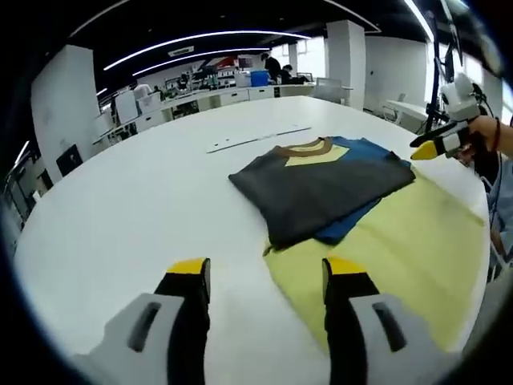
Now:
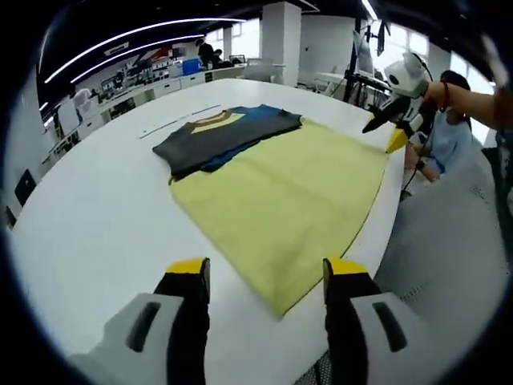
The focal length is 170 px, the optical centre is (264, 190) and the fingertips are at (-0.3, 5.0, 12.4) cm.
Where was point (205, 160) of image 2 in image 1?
[322, 224]
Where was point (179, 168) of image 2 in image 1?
[285, 234]
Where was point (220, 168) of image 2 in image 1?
[344, 241]
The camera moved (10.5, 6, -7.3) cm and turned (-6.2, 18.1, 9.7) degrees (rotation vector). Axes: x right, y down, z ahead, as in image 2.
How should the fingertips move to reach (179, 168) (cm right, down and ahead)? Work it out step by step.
Same point in image 1: (285, 234)
Lens distortion: too large to triangulate
Depth by eye: about 24.8 cm
Right of the camera: about -13.6 cm
Down from the camera: about -3.4 cm
Offset = (right, down, depth) - fingertips = (-13.6, -3.4, 24.8) - (-0.3, 5.0, 12.4) = (-13.3, -8.4, 12.4) cm
Would closing now pinch that exact spot? no
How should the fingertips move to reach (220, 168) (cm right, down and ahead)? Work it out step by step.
Same point in image 1: (344, 241)
Lens distortion: too large to triangulate
Depth by eye: about 25.8 cm
Right of the camera = (x - centre x) * depth / focal length = (220 - 264) * 25.8 / 170 = -6.7 cm
Down from the camera = (y - centre y) * depth / focal length = (168 - 190) * 25.8 / 170 = -3.3 cm
Offset = (right, down, depth) - fingertips = (-6.7, -3.3, 25.8) - (-0.3, 5.0, 12.4) = (-6.4, -8.3, 13.4) cm
Would closing now pinch that exact spot? no
